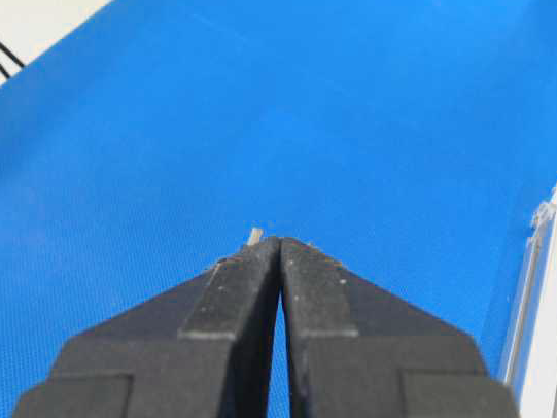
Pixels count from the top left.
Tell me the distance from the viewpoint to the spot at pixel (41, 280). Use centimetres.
25.6
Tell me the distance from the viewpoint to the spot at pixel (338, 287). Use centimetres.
10.8
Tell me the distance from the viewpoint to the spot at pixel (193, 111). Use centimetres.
32.0
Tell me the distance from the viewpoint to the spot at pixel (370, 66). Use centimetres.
35.7
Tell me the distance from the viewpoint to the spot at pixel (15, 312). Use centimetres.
24.6
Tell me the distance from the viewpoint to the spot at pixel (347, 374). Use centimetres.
7.4
